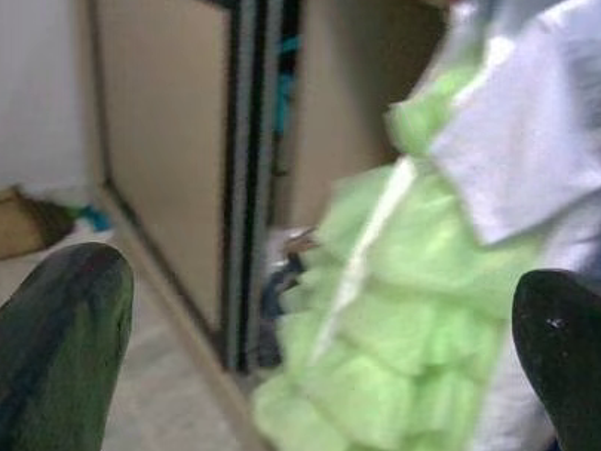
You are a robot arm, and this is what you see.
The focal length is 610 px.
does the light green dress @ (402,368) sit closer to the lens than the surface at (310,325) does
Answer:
yes
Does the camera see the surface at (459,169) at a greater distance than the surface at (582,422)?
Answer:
yes
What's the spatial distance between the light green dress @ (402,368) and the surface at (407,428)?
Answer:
Looks like 0.064 metres.
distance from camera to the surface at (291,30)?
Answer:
Around 0.906 metres.
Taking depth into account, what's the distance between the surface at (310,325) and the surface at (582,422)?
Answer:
I'd say 0.678 metres.
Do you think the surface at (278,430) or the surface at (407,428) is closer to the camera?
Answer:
The surface at (407,428) is the nearer one.
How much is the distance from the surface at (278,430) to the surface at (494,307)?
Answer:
About 0.311 metres, straight-line.
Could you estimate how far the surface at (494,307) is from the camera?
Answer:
That's 0.598 metres.
